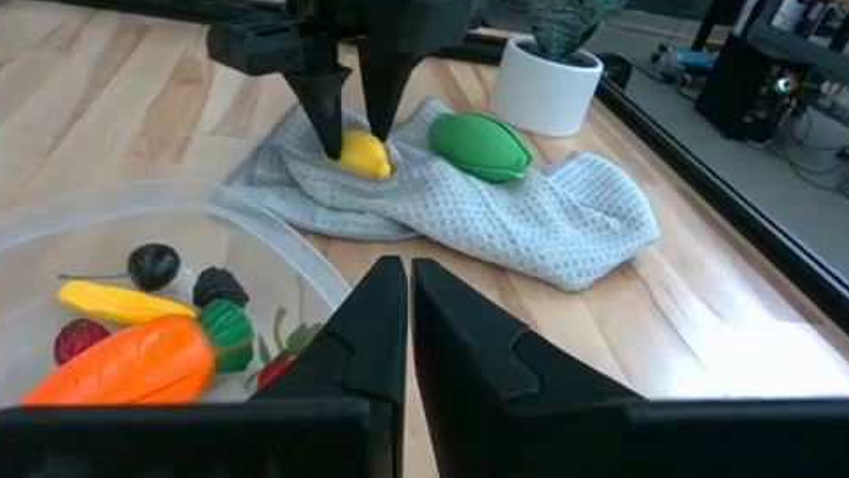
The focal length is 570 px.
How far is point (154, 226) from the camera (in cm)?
34.4
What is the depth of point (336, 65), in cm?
34.1
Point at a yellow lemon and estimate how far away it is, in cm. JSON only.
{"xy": [363, 158], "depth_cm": 38.4}
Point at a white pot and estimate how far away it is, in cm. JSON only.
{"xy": [541, 88], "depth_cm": 55.7}
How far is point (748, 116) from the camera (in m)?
3.245
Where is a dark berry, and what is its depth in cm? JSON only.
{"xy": [216, 284], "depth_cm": 26.2}
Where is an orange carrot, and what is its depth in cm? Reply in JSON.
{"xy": [149, 366], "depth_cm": 19.9}
